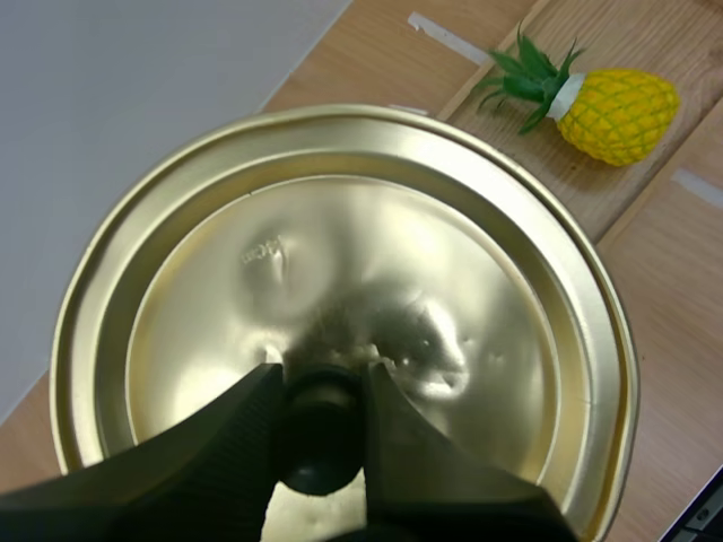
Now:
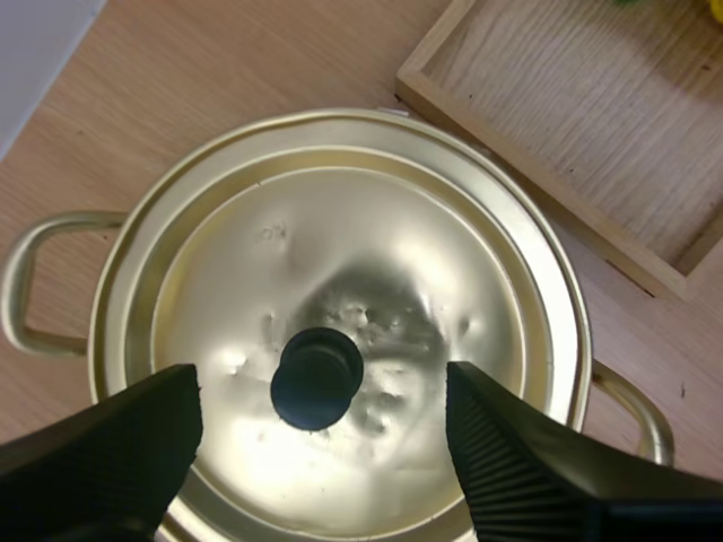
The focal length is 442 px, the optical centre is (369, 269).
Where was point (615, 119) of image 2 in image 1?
hidden
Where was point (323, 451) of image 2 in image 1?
hidden
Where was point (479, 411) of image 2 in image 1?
on the gripper
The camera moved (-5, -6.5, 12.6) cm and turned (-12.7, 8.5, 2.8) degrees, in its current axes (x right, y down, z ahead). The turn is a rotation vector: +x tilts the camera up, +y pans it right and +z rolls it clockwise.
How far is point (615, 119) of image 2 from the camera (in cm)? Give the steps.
Match in image 1: hidden, so can't triangulate
Depth by eye ≈ 19.7 cm
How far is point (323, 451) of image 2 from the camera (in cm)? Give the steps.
Match in image 1: hidden, so can't triangulate
Depth by eye ≈ 14.8 cm
